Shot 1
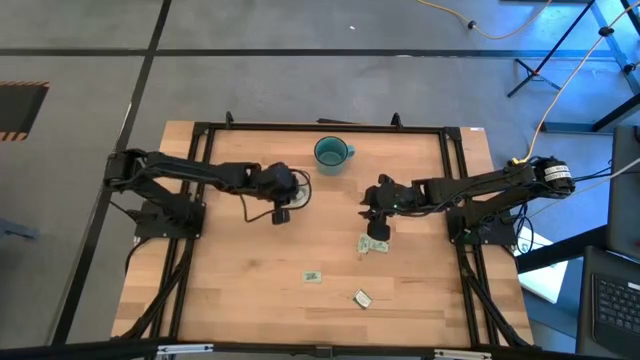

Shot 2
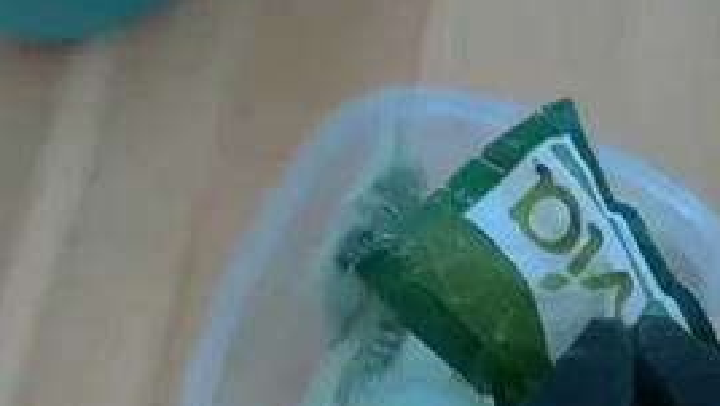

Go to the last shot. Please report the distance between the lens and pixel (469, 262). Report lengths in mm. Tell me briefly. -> It's roughly 127 mm from the lens.
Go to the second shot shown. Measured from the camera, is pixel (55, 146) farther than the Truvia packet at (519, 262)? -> Yes
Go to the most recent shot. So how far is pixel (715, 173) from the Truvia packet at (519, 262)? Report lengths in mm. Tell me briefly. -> Approximately 86 mm.
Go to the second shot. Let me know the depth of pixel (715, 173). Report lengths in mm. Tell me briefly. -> 188 mm from the camera.
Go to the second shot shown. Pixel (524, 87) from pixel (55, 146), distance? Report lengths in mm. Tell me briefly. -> Somewhere around 121 mm.
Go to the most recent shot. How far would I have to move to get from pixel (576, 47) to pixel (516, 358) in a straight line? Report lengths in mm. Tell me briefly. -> That's roughly 108 mm.
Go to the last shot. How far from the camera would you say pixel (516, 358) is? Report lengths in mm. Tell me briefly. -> I'd estimate 121 mm.
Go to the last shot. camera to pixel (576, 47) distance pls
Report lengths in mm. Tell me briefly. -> 205 mm.
